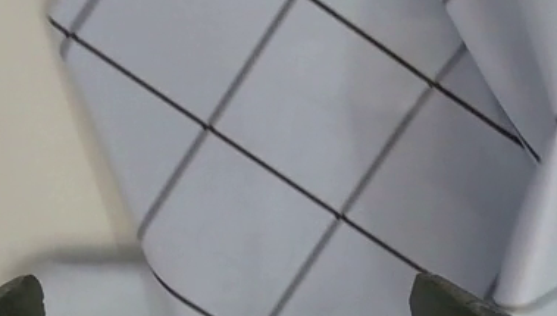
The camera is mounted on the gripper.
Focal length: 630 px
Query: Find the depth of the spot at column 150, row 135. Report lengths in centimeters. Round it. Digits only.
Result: 34
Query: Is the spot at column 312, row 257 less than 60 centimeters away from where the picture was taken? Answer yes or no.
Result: yes
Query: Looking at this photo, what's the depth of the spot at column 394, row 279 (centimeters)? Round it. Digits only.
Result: 35
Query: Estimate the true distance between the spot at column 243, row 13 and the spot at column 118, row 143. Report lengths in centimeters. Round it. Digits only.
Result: 10
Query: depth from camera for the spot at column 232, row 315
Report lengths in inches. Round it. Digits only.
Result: 13
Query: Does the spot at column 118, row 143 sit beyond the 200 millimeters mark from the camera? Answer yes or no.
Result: yes
